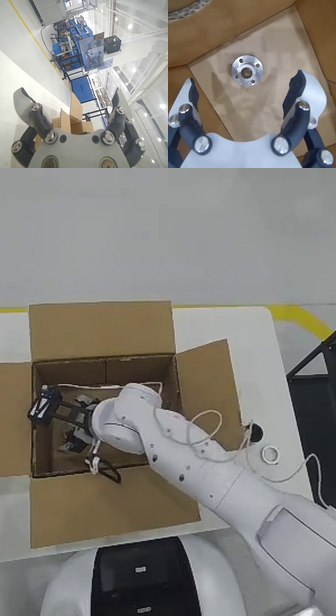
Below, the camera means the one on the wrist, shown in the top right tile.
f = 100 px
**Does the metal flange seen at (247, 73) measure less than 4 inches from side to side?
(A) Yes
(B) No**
A

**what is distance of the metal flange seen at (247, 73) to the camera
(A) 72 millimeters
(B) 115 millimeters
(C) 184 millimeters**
C

